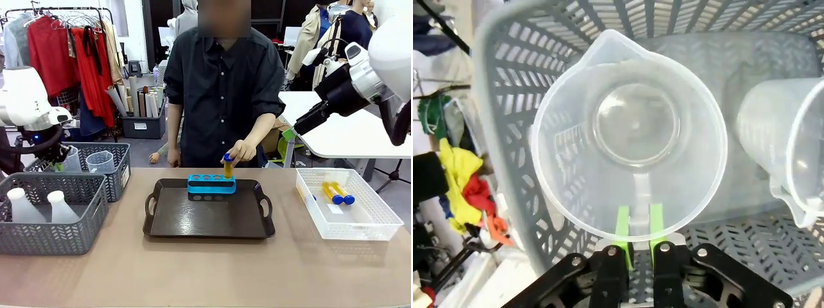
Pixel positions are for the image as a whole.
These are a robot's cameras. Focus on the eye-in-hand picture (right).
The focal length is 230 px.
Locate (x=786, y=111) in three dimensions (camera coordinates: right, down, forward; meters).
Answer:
(0.101, -0.028, 0.114)

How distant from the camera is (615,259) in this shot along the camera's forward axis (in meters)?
0.099

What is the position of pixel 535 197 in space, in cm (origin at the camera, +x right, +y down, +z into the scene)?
(-5.8, 2.8, 15.2)

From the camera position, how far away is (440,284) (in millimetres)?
1038

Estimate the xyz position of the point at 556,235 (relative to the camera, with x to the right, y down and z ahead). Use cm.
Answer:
(-5.0, 6.1, 17.1)

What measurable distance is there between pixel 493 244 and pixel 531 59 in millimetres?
1439

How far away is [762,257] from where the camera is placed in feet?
0.562

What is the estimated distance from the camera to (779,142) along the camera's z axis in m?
0.119

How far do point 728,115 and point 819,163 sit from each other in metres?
0.144

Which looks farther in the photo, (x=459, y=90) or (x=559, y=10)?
(x=459, y=90)

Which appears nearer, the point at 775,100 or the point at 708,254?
the point at 708,254

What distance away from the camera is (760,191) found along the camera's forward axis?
0.753ft

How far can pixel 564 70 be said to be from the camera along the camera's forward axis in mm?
215

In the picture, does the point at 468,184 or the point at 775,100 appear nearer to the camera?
the point at 775,100

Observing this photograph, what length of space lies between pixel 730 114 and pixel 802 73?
10.4 centimetres

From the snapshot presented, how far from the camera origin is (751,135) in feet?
0.558

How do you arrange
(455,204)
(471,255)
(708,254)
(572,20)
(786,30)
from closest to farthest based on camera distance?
(708,254)
(572,20)
(786,30)
(455,204)
(471,255)

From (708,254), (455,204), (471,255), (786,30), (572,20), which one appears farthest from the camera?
(471,255)

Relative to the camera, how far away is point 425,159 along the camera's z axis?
0.904 metres

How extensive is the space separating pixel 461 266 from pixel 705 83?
182.8cm

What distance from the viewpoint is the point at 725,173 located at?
0.230m

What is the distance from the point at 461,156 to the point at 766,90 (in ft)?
4.419

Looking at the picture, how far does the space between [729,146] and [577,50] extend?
0.181 metres
